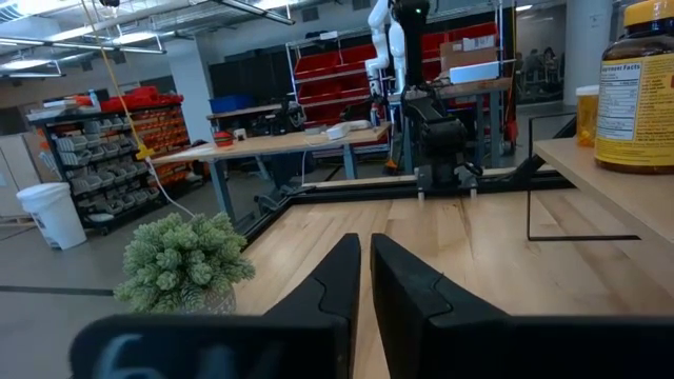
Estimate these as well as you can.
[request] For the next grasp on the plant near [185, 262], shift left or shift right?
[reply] Left.
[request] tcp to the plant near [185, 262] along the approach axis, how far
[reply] 21.6 centimetres.
